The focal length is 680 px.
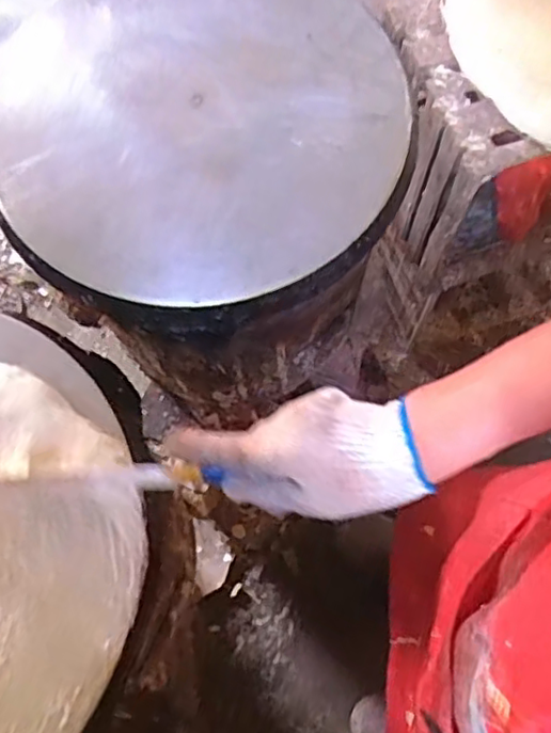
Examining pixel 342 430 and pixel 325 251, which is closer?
pixel 342 430

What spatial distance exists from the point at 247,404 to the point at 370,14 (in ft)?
1.64

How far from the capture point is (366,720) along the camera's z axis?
1.23m

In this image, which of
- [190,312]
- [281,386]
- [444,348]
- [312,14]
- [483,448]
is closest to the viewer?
[483,448]

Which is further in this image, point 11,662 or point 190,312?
point 190,312

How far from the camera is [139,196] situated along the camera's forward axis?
22.82 inches

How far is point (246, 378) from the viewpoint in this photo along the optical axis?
0.84 metres

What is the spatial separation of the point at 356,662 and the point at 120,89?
1.08 meters

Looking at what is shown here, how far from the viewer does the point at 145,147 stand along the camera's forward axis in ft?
1.94

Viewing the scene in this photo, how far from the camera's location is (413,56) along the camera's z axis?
2.431 feet

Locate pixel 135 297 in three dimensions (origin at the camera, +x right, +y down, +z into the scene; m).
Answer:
(-0.116, -0.058, 0.558)

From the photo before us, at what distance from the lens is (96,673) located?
19.39 inches

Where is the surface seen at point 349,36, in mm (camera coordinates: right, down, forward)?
(72, -320, 633)

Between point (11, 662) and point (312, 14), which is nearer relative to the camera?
point (11, 662)

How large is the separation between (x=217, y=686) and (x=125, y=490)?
854mm

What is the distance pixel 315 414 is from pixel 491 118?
432 mm

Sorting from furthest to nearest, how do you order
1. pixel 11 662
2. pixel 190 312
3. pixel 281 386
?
pixel 281 386, pixel 190 312, pixel 11 662

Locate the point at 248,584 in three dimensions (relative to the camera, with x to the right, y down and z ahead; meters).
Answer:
(-0.051, 0.403, 1.316)

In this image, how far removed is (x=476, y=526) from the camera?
0.55 metres

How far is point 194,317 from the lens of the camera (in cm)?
56.4

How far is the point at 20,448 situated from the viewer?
495mm

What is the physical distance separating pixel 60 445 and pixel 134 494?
6.5 centimetres

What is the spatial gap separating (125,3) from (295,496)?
0.51 metres
